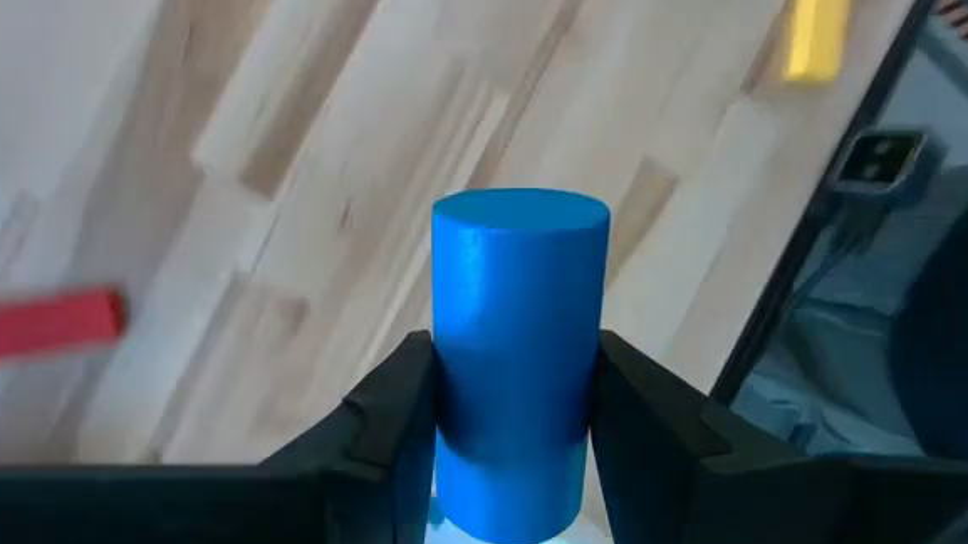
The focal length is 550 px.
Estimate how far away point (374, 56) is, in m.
0.283
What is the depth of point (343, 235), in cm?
29.3
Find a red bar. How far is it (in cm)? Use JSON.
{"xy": [24, 324], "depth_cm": 24.3}
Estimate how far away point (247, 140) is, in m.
0.272
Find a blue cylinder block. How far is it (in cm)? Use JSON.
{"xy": [519, 296], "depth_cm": 8.7}
